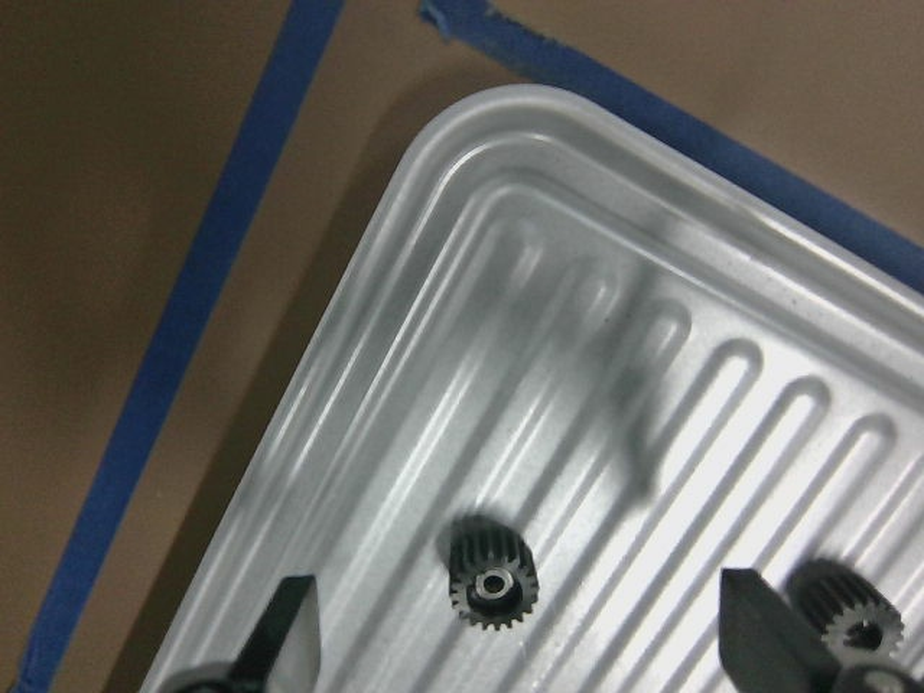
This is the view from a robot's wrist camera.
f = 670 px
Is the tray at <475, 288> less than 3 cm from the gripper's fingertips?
no

